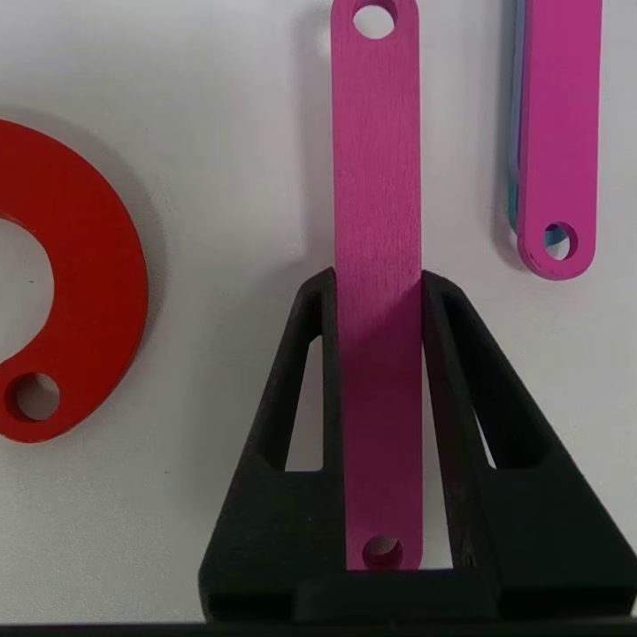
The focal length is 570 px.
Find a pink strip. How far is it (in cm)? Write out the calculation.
Position in the image: (374, 63)
Endpoints: (337, 285), (419, 283)
Size in the image = sqrt((419 - 337)^2 + (285 - 283)^2) = 82 px
True size: about 1.7 cm
Distance from the camera = focal length * true size / size in the image = 570 * 1.7 / 82 = 11.8 cm
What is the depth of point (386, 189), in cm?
11.6
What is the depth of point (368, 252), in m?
0.12
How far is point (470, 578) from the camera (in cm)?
6.1
